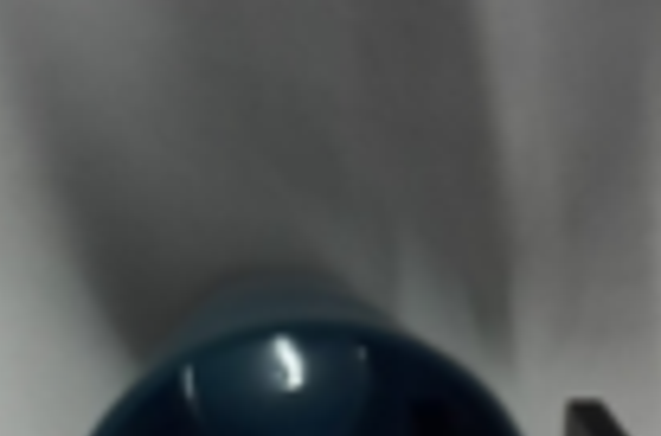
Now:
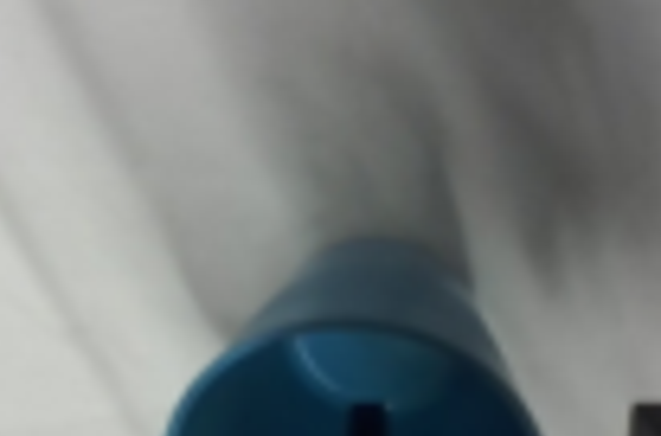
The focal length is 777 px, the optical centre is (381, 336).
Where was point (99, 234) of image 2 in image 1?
[35, 409]
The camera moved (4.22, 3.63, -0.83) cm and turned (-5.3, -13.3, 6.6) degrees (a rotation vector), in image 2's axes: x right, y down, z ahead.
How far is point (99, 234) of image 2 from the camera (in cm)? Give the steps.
Match in image 1: (35, 409)
Lens distortion: small
With the camera's turn undone = (35, 409) rotated by (5.3, 13.3, -6.6) degrees = (241, 361)
Parallax in x = 241 - 99 = 142 px
Pixels from centre = 241 - 381 = -140 px
Depth = (focal length * move right - pixels from centre * move ahead) / parallax = (777 * 4.22 - (-140) * (-0.83)) / 142 = (3278.94 - 116.2) / 142 = 3162.74 / 142 = 22.3 cm
